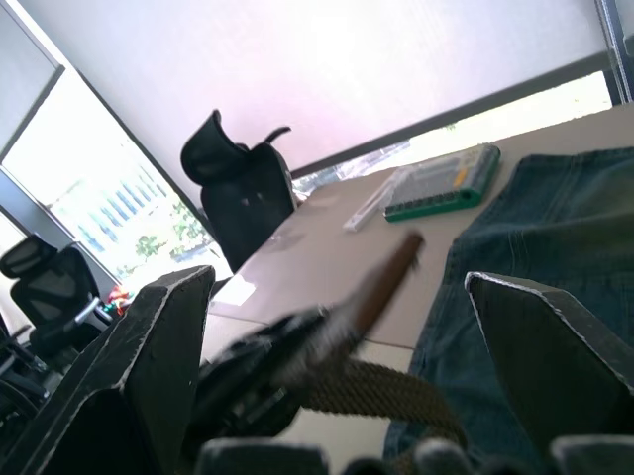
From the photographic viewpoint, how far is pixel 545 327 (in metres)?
0.074

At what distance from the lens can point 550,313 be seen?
7.2 cm

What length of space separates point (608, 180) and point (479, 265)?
0.150 m

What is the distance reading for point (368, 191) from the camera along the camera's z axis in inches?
28.86

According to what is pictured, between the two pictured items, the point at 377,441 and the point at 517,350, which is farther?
the point at 377,441

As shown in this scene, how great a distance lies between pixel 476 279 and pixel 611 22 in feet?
2.318

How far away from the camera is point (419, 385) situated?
0.152m

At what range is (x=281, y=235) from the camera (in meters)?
0.819

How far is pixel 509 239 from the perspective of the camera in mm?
380

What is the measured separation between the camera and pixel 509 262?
358 mm

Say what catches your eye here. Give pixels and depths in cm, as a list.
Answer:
- braided belt (382,380): 14.4 cm

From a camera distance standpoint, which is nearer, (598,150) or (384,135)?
(598,150)

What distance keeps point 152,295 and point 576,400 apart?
80mm

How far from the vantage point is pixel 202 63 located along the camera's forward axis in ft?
3.683

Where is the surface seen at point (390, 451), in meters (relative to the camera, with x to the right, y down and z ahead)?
(0.050, 0.150, 0.268)

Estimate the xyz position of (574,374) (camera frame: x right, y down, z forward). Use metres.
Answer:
(0.044, 0.024, 0.066)

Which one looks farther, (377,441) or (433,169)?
(433,169)

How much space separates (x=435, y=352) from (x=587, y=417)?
0.273 metres
